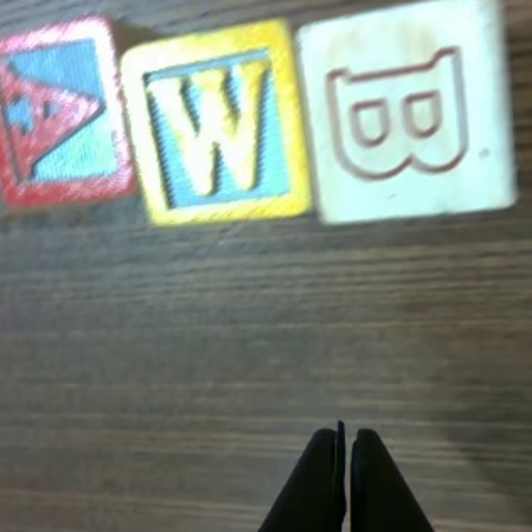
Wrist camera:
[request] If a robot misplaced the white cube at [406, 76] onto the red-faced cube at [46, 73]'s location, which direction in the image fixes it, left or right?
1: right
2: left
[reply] 1
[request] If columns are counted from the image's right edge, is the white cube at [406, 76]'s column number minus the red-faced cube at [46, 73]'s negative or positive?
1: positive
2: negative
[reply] 2
